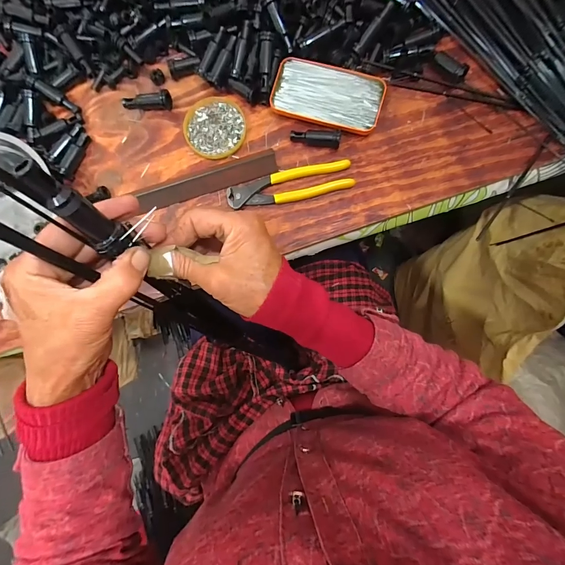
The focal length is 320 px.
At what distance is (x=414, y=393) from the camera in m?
0.29

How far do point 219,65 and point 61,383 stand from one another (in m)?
0.42

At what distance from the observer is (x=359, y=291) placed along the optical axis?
0.55 metres

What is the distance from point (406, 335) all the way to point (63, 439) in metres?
0.29

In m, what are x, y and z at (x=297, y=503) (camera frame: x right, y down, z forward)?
(0.011, 0.154, 0.224)

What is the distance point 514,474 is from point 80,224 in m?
0.33

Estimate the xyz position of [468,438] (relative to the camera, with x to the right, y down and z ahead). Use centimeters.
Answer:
(14.7, 12.3, 25.4)

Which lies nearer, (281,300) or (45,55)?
(281,300)

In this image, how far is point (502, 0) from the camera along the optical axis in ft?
1.36

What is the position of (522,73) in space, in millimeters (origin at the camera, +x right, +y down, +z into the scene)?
(312, -271, 418)

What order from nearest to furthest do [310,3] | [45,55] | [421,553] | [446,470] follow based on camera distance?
[421,553] < [446,470] < [310,3] < [45,55]

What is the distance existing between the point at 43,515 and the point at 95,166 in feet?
1.34

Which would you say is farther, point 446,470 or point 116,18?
point 116,18

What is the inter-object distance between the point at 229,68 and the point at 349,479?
0.49 meters

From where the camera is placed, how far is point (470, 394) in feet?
0.95

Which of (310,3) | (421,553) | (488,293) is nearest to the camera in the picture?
(421,553)

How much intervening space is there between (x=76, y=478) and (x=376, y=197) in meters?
0.43

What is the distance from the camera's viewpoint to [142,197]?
0.42 m

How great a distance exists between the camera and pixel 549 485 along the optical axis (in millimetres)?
203

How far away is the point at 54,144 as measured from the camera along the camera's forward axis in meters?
0.45

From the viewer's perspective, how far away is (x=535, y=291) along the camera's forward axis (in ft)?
1.72

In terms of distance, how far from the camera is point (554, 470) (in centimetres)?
20.9
